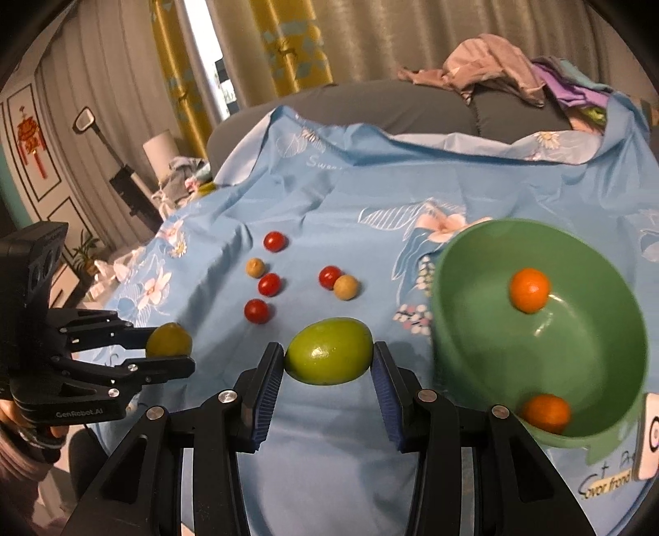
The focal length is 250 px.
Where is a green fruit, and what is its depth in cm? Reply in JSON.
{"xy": [333, 350], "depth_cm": 10.7}
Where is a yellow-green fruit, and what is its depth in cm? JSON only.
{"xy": [170, 341], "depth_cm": 15.1}
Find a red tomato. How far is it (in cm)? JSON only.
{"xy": [257, 311], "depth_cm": 26.6}
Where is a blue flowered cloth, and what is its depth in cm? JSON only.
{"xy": [376, 192], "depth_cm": 42.2}
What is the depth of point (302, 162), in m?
0.569
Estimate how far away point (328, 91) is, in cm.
52.7
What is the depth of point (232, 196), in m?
0.528
